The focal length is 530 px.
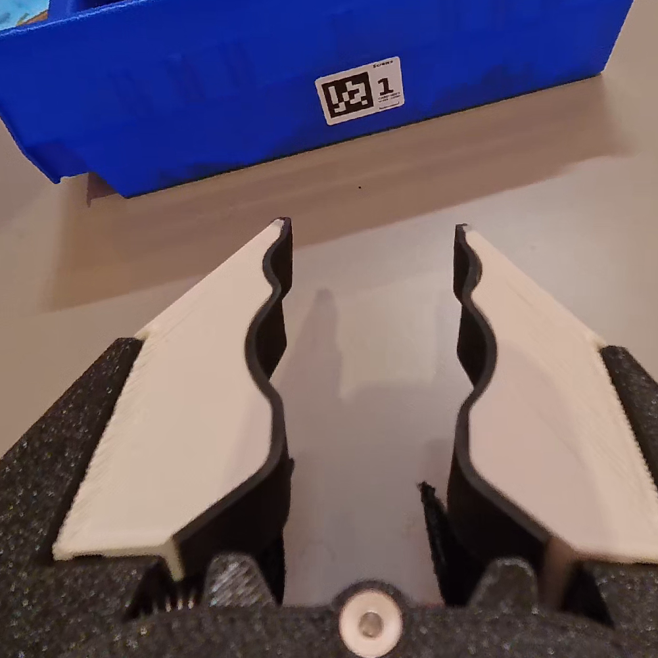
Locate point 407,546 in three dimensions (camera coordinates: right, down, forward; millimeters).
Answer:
(29, 74, 189)

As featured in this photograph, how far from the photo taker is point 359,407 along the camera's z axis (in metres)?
0.213

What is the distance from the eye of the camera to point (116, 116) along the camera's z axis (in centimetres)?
23.2

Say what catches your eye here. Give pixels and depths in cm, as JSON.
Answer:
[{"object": "glossy blue plastic bin", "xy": [221, 77], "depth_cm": 22.1}]

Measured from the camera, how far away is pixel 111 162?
257mm

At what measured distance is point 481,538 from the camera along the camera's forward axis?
2.97 inches

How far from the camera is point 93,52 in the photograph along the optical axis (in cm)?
20.0

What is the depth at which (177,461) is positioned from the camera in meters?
0.076

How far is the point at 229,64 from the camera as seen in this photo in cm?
21.6

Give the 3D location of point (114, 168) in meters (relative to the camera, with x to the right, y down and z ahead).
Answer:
(-0.102, -0.080, 0.262)

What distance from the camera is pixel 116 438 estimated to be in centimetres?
7.9
